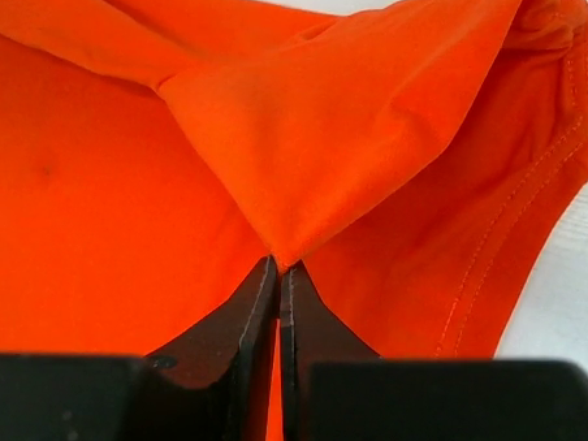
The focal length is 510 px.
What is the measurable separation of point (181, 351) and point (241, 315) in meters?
0.020

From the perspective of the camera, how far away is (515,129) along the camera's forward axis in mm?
252

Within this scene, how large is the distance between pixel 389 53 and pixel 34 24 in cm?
27.2

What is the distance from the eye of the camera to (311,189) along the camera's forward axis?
0.593 ft

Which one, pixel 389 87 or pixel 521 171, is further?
pixel 521 171

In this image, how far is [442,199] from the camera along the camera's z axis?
265 mm

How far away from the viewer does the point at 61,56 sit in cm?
35.2

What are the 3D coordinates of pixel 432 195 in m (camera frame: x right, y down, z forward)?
(0.073, -0.013, 0.267)

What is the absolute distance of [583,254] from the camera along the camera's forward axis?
24.3 cm

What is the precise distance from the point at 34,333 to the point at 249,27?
10.32 inches

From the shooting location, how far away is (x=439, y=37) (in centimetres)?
21.3

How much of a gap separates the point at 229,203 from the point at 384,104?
0.140 m

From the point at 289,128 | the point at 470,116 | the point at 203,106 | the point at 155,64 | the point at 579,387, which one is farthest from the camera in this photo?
the point at 155,64

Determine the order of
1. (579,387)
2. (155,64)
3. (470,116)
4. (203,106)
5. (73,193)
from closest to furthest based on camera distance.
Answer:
(579,387) → (203,106) → (470,116) → (155,64) → (73,193)

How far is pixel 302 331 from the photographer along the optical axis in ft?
0.306

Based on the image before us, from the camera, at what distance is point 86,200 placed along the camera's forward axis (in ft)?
1.160

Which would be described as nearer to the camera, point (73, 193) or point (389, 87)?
point (389, 87)

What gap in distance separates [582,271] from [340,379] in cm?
25.1

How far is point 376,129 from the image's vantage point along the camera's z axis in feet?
0.629

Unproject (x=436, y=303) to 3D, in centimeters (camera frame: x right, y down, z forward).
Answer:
(7.5, 4.4, 26.7)

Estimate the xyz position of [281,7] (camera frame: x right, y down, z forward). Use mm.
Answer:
(-7, -127, 301)

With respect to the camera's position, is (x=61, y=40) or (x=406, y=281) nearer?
(x=406, y=281)
